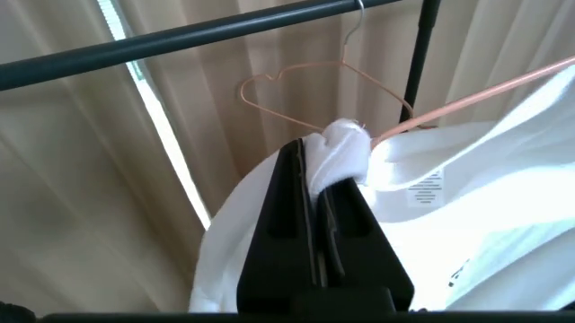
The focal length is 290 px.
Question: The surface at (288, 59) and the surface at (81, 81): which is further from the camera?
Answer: I think the surface at (288, 59).

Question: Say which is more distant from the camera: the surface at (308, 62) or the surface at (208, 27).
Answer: The surface at (308, 62) is farther.

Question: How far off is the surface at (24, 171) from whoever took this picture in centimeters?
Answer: It's roughly 53.9 cm from the lens.

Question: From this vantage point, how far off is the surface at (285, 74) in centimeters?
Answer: The depth is 61.6 cm.

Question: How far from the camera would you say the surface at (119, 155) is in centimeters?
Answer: Depth: 60.2 cm.

